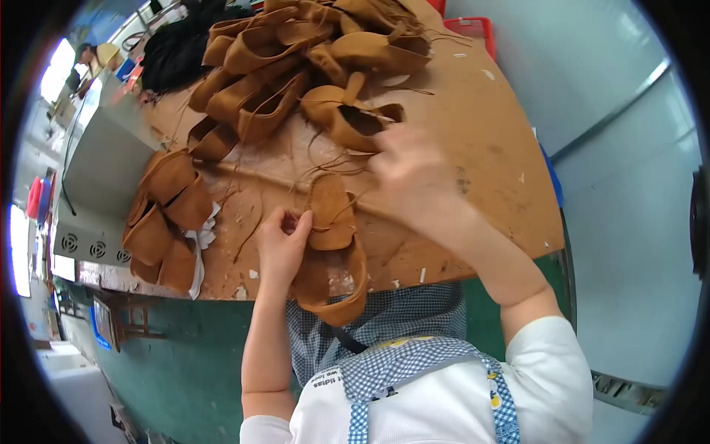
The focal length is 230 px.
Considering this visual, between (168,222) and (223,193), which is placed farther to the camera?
(223,193)

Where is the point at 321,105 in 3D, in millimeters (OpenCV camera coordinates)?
(-70, -210, 365)

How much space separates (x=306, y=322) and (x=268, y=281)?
0.761ft

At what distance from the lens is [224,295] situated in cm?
35.6

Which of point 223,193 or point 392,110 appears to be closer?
point 392,110

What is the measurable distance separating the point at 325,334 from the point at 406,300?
0.616ft

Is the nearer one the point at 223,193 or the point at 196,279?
the point at 196,279

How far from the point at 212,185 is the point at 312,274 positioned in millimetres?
282

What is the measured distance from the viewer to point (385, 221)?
0.373 m

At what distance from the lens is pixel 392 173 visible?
24.6 cm

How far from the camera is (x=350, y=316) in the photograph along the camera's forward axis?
0.992ft

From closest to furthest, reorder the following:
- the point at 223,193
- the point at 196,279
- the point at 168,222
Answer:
the point at 168,222 < the point at 196,279 < the point at 223,193

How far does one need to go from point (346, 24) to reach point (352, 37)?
0.281 feet

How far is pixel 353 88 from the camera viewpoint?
0.368 meters

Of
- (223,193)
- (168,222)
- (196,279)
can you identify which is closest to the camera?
(168,222)

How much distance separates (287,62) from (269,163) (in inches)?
8.96

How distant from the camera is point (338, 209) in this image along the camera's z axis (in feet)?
1.123

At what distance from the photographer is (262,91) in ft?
1.168

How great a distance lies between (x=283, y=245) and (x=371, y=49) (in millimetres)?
396

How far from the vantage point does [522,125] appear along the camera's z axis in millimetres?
414

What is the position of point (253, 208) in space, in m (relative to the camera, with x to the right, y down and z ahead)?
(-0.198, -0.028, 0.389)

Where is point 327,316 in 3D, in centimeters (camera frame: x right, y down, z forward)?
(-4.6, 12.8, 29.2)

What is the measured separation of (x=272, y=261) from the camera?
29.1cm
